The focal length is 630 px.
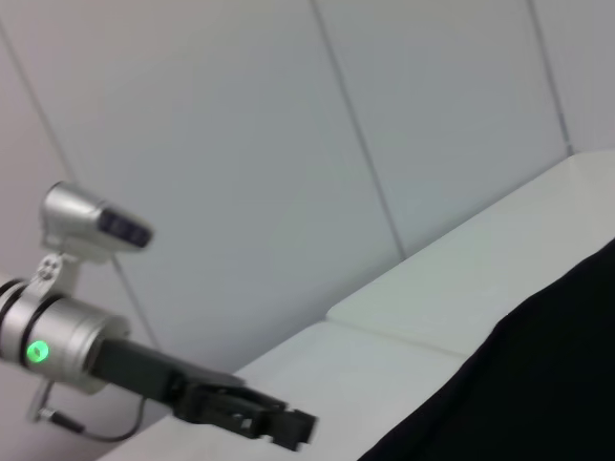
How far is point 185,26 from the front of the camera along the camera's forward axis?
0.80 meters

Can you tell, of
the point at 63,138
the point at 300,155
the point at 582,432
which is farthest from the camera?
the point at 300,155

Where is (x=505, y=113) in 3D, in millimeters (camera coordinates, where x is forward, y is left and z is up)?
(1033, -320, 189)

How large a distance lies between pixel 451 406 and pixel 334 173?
43.4 centimetres

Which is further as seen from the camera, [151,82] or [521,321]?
[151,82]

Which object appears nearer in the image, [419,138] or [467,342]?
[467,342]

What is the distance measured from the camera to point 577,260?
2.389 ft

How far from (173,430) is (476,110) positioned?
653 mm

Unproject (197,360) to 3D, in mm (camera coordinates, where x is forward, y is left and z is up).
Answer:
(853, 147, -174)

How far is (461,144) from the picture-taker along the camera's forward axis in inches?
39.47

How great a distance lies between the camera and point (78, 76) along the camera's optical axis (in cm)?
75.8

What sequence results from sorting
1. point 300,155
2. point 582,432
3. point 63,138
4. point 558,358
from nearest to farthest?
point 582,432
point 558,358
point 63,138
point 300,155

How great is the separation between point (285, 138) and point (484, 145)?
347 millimetres

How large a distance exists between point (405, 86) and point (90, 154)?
0.46 m

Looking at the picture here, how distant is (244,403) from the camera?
44.7 cm

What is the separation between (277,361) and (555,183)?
0.53 metres

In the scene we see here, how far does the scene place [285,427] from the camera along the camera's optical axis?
44.9cm

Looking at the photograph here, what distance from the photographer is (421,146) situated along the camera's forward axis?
971 mm

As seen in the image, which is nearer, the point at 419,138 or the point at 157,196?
the point at 157,196

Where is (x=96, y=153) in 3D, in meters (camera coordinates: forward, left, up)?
(0.776, 0.256, 0.093)

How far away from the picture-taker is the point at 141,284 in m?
0.81

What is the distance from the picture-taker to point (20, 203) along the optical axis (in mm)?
748

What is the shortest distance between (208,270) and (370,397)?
0.31 meters
